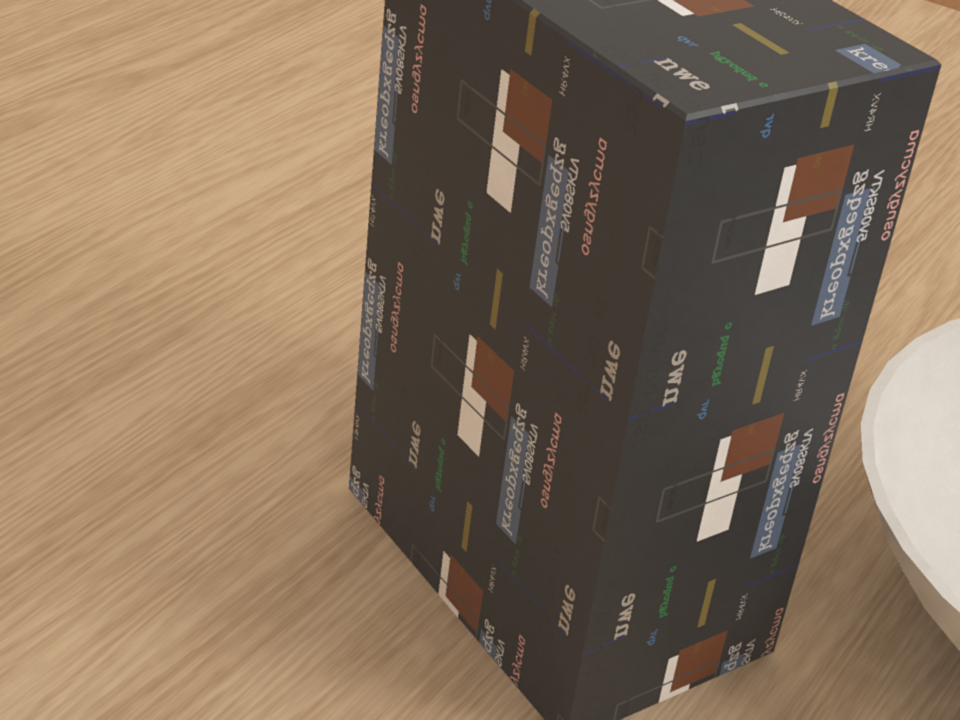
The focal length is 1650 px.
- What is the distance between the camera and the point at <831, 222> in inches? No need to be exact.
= 12
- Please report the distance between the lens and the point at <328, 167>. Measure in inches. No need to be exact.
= 22
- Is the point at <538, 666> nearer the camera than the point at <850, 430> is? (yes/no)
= Yes.
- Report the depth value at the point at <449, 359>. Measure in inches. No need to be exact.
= 14
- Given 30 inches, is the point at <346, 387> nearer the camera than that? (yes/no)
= Yes.
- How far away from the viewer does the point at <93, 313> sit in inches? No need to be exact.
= 19
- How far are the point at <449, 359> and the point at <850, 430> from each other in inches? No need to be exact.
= 6
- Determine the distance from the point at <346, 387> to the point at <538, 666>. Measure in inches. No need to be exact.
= 5
